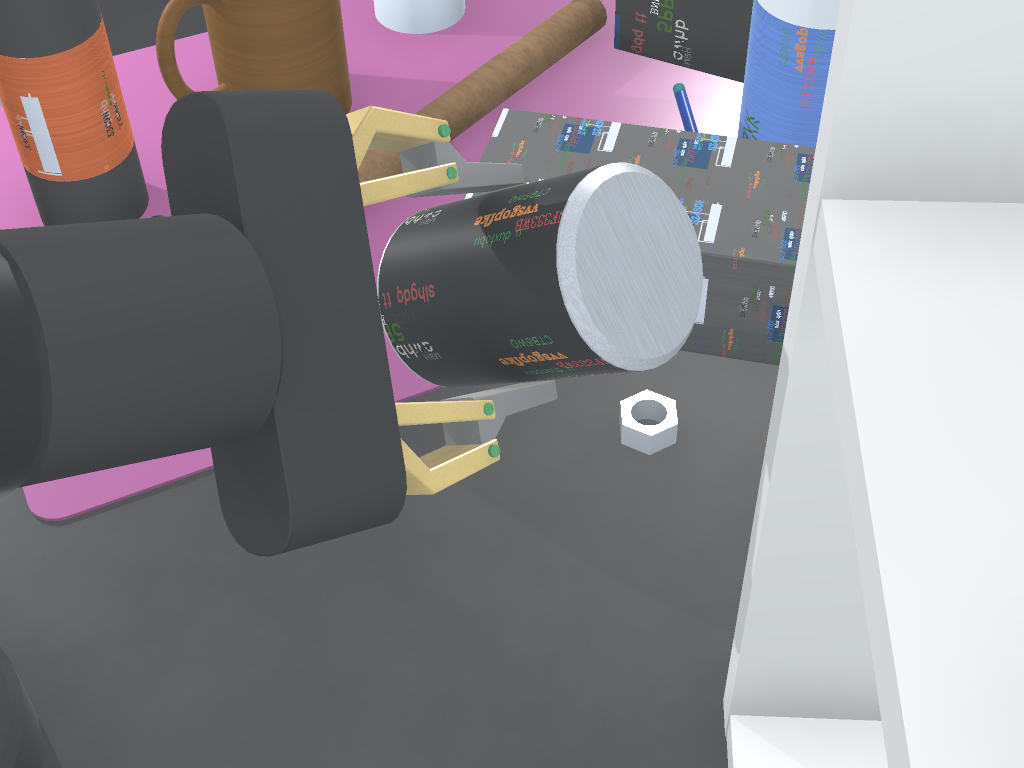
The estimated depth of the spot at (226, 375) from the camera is 40 cm.
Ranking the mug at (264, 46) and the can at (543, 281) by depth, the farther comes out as the mug.
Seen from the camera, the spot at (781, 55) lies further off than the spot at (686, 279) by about 21 cm.
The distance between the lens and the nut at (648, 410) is 66 cm.
